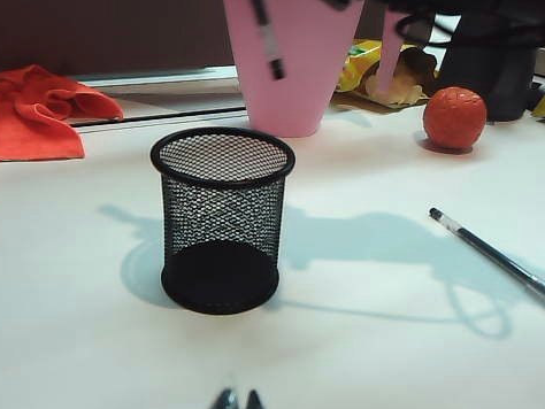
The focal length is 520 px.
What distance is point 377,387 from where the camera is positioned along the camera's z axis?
0.299m

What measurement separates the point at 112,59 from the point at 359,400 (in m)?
0.571

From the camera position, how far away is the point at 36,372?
11.53 inches

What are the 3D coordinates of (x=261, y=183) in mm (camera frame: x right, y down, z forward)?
(-6, -12, 304)

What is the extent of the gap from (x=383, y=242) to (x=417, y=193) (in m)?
0.108

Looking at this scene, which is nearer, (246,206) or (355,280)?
(246,206)

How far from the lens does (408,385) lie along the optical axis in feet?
0.989

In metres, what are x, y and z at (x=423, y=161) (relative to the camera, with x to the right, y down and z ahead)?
(0.171, -0.049, 0.587)

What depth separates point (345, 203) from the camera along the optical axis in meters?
0.486

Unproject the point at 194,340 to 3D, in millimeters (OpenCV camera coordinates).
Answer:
(-47, 83, 322)

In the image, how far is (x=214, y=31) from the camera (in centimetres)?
74.2

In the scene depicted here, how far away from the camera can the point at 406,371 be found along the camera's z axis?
12.25 inches

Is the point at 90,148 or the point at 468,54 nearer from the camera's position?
the point at 90,148

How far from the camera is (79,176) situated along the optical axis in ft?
1.626

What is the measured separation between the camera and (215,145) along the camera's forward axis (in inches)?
14.21

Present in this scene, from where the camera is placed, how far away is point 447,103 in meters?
0.591

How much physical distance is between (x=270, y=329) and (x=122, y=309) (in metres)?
0.097

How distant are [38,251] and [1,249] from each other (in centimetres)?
2.6

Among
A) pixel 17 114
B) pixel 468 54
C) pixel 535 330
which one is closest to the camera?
pixel 535 330

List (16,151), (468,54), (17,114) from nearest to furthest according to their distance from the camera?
(16,151) < (17,114) < (468,54)

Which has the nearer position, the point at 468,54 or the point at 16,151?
the point at 16,151

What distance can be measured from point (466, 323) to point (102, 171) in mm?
350

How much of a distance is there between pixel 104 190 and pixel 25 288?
0.468 ft
